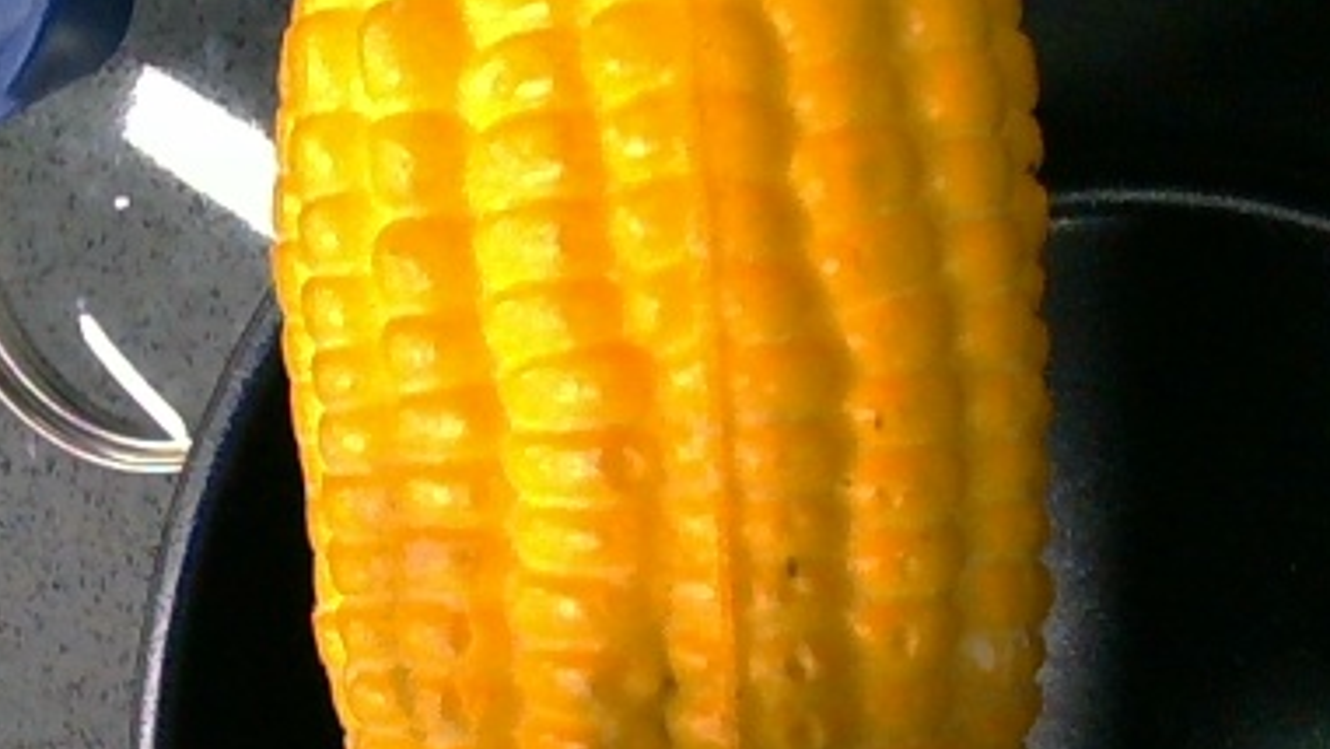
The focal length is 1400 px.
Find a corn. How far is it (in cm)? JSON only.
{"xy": [659, 204], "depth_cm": 7.4}
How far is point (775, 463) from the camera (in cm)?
7.3
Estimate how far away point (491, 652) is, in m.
0.078
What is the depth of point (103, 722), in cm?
29.2
